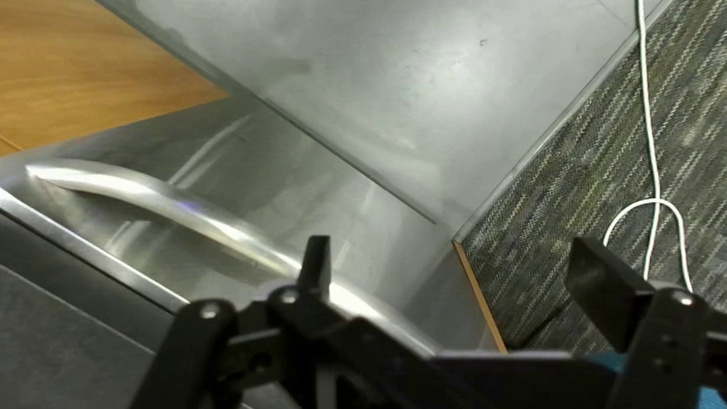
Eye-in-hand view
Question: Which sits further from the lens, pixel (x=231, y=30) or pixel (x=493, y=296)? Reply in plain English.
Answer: Pixel (x=493, y=296) lies farther out.

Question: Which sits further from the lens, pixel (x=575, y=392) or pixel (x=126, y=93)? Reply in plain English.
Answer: Pixel (x=126, y=93) lies farther out.

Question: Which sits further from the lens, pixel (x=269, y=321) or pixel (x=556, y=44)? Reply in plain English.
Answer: Pixel (x=556, y=44) lies farther out.

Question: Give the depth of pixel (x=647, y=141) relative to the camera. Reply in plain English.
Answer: The depth is 1.112m.

